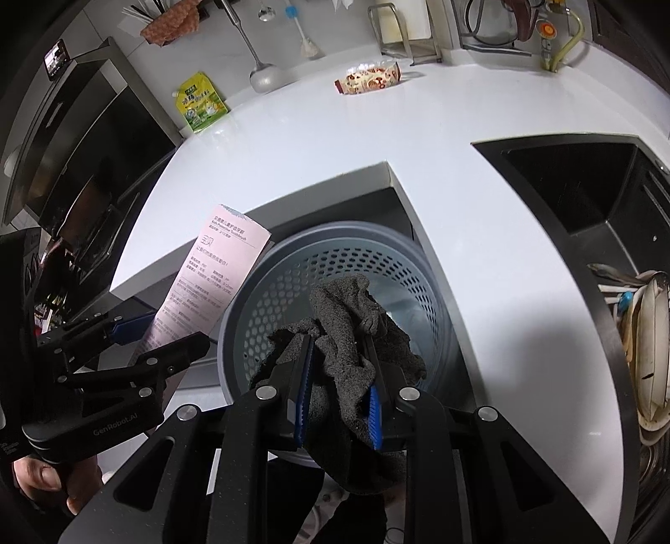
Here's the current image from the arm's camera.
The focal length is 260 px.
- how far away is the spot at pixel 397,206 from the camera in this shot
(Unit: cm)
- 30.0 centimetres
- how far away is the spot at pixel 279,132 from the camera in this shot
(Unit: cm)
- 35.7 centimetres
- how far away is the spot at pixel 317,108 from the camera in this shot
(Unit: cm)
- 36.5 centimetres
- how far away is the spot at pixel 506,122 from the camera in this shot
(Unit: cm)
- 21.8 centimetres
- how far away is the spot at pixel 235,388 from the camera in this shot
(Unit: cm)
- 25.8 centimetres
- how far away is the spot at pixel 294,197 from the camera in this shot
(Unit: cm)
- 26.1 centimetres
